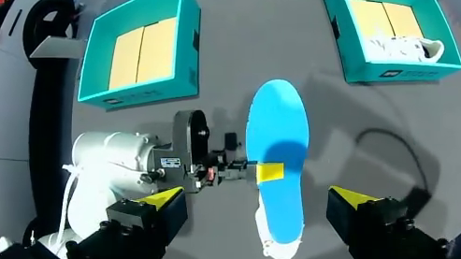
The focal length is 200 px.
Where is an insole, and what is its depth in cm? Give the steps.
Pixel: (278, 123)
Edge pixels: (249, 161), (304, 161)
Size in the image = 304 - 249 = 55 px
Real size ≈ 7.6 cm
Depth = focal length · real size / size in the image = 200 · 7.6 / 55 = 27.6 cm
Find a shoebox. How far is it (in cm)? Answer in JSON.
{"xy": [141, 56], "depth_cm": 55.5}
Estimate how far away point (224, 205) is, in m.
0.477
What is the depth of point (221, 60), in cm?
52.6
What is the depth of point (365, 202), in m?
0.077
